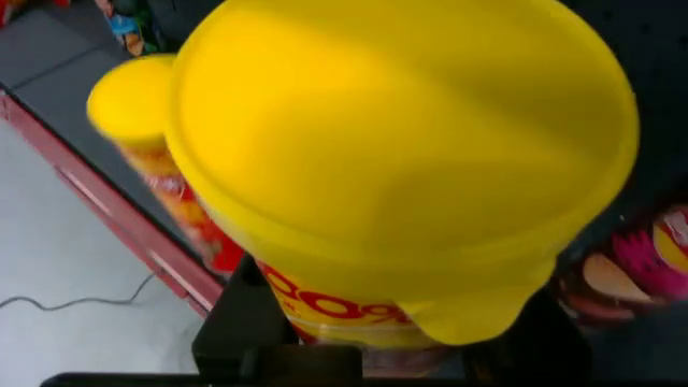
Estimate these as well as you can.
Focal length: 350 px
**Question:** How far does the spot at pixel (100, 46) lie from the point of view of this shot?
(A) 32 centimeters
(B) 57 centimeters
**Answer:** (B)

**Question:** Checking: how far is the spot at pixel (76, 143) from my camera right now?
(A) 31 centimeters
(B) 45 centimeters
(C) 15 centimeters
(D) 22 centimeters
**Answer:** (B)

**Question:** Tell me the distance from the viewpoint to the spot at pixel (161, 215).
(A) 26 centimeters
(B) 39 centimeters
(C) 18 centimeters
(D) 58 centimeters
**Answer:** (B)

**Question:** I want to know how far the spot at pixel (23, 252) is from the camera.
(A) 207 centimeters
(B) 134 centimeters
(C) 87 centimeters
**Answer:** (B)

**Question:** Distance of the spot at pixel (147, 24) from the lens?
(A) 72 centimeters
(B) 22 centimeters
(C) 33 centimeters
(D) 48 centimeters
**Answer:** (D)

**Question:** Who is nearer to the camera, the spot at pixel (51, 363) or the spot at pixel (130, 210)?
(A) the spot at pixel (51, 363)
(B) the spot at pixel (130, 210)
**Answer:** (B)

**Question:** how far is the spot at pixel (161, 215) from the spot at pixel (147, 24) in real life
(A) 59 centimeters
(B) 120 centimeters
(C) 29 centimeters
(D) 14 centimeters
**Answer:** (C)

